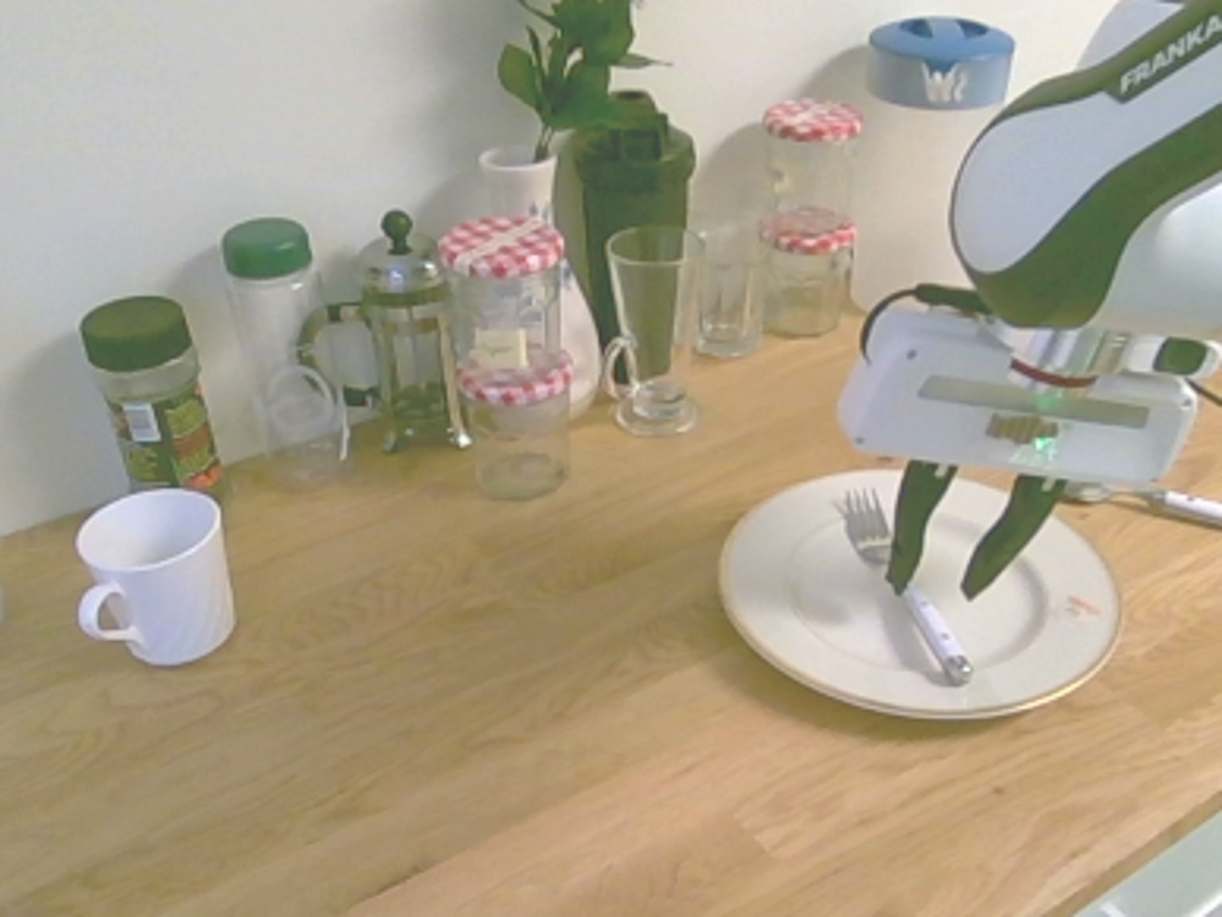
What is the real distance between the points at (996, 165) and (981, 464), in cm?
22.6
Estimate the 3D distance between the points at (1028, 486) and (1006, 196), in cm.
25.6
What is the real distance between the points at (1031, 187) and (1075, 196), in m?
0.021
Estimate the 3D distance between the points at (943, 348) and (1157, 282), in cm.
16.0
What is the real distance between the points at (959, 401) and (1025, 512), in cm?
9.6
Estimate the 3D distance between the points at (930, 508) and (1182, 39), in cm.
32.4
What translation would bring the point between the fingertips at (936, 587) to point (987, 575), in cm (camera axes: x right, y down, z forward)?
2.7, -0.8, -1.6
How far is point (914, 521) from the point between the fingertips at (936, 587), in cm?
6.2
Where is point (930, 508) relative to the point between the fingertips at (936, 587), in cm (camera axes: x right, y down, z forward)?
-1.6, -4.7, -5.0
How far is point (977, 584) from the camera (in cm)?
75.5
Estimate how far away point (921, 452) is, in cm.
68.3
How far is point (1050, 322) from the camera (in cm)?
50.4
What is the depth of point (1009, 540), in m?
0.736
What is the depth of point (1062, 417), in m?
0.682
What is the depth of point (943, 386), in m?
0.663
